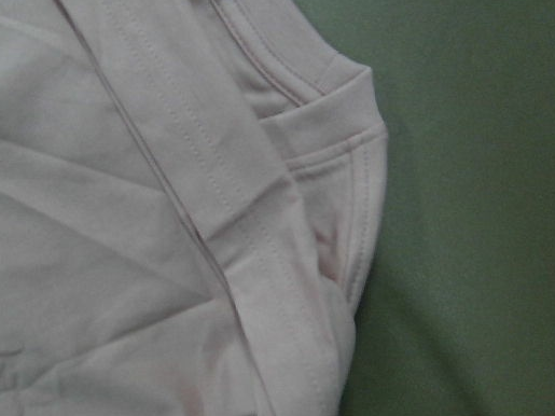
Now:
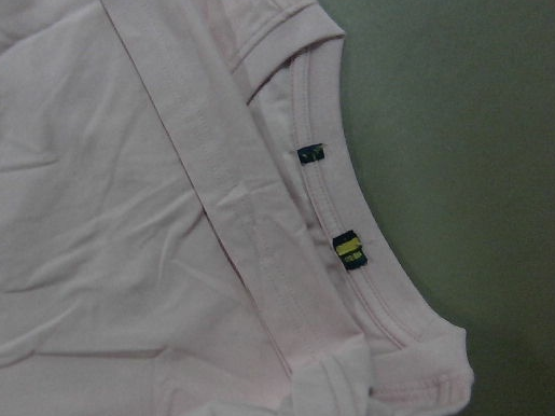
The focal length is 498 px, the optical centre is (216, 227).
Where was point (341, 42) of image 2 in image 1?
out of view
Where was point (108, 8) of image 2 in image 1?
out of view
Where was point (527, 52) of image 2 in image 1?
out of view
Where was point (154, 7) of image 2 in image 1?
out of view
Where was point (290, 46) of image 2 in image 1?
out of view
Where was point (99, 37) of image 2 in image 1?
out of view
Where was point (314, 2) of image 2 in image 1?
out of view
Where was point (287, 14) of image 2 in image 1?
out of view
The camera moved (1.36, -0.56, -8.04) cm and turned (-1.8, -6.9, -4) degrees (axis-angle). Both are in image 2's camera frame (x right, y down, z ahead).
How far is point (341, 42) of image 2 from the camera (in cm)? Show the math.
Match in image 1: out of view, so can't triangulate
Depth by eye ≈ 24.6 cm
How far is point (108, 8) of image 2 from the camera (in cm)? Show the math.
Match in image 1: out of view, so can't triangulate
Depth by eye ≈ 26.4 cm
